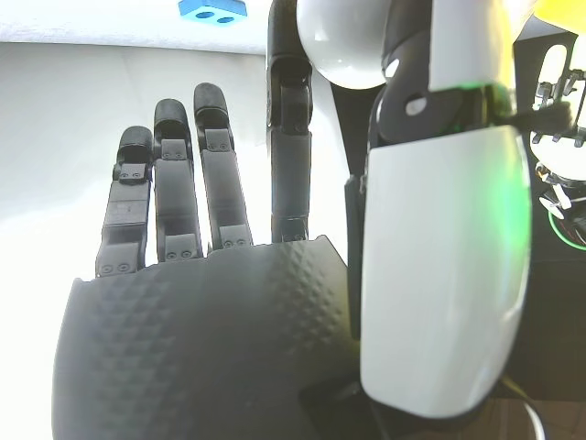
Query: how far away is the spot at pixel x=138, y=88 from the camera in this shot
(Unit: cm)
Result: 36.9 centimetres.
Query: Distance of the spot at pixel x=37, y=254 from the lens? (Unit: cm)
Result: 28.5 centimetres.
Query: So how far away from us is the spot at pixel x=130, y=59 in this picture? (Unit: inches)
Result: 14.5 inches.
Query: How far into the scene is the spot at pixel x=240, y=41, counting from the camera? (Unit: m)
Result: 0.428 metres.
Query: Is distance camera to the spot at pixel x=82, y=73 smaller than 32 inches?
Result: Yep.
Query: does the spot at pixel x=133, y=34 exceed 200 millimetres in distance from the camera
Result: Yep.
